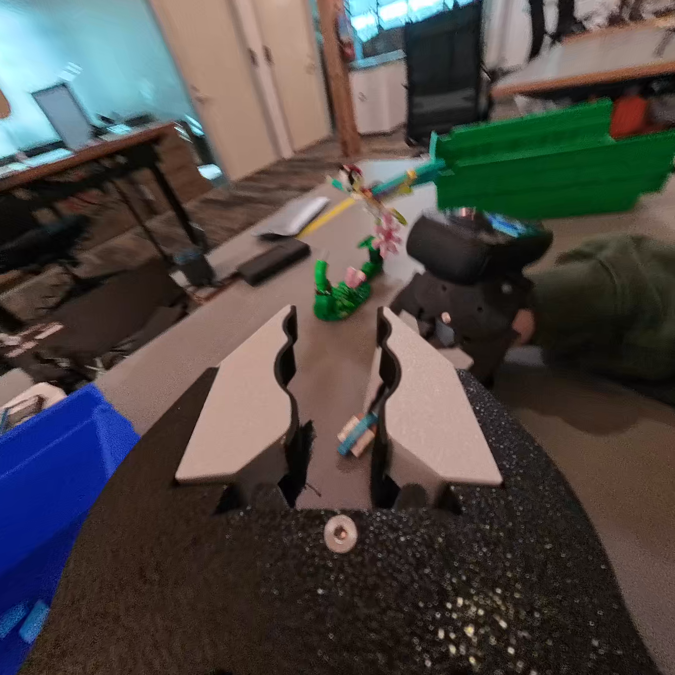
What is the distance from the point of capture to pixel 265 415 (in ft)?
0.251

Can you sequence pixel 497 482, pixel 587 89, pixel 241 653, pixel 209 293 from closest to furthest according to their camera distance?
pixel 241 653, pixel 497 482, pixel 209 293, pixel 587 89

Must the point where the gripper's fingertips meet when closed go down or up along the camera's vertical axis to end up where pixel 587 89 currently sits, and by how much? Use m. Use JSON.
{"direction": "up", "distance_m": 1.148}

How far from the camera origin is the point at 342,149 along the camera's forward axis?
3515 millimetres

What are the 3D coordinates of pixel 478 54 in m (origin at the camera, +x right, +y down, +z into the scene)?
(0.792, -1.589, 1.589)

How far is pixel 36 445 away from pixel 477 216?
13.53 inches

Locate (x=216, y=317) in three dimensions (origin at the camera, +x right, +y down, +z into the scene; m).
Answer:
(-0.190, -0.031, 0.444)

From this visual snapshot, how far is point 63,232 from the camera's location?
170.8 centimetres

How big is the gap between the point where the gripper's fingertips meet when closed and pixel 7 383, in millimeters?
582

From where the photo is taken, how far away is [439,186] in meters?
0.437

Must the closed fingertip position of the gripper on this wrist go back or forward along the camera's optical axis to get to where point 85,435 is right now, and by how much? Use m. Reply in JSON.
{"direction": "forward", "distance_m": 0.083}

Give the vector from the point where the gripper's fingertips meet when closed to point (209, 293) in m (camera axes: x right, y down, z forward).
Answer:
(-0.227, -0.063, 0.351)

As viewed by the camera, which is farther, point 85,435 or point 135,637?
point 85,435

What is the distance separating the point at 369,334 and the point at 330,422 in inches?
4.83

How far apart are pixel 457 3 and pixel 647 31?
1.097 m

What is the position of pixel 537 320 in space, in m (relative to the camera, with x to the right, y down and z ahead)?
(0.160, -0.014, 0.227)

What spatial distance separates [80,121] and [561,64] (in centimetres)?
271.3

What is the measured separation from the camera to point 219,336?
1.338 ft

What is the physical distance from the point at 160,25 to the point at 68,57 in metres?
0.914

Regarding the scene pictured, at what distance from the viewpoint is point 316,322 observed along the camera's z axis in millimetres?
387

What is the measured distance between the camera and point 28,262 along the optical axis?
65.36 inches

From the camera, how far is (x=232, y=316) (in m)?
0.438

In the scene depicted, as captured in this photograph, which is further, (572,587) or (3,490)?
(3,490)

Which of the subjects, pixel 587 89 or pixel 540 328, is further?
pixel 587 89

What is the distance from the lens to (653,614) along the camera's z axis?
6.07 inches

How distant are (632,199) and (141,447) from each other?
1.989 ft

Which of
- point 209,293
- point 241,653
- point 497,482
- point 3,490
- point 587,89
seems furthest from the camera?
point 587,89
